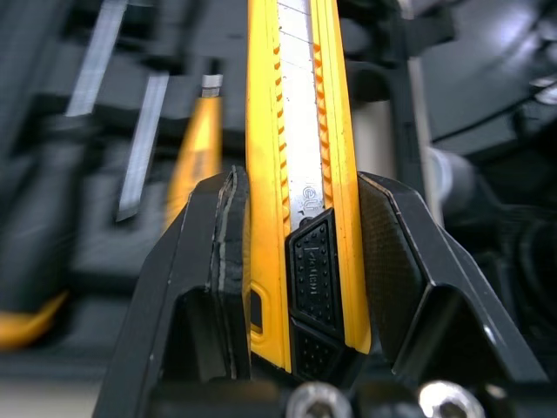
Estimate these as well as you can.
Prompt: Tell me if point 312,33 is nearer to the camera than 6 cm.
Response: nope

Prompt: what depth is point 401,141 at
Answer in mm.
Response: Roughly 191 mm from the viewpoint.

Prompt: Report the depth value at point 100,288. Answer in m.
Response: Estimated at 0.119 m.

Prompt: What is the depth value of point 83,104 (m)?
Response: It's roughly 0.148 m from the lens.

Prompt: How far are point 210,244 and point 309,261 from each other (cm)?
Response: Estimated: 3.0 cm.

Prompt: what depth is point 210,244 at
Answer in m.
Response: Approximately 0.062 m.

